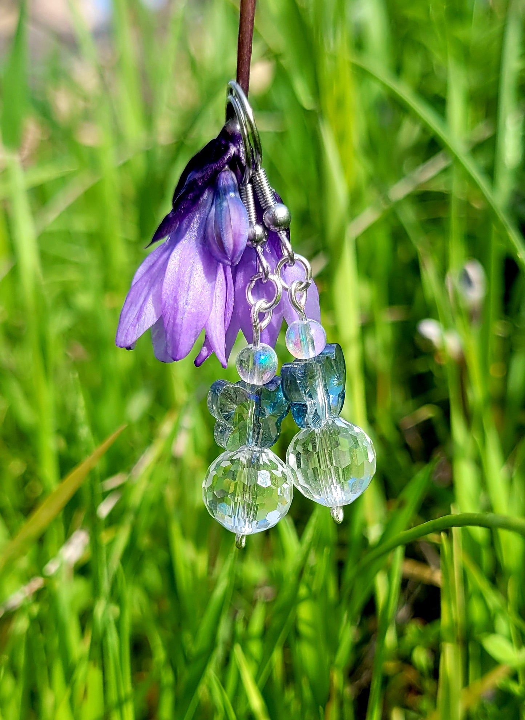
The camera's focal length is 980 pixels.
the pair of glass bead earrings length (cm)	4.9
the clear faceted round glass bead located at (332, 462) distance from viewpoint (cm)	10.9
distance from the earring located at (250, 435) to the clear faceted round glass bead located at (332, 462) (cm)	1.0
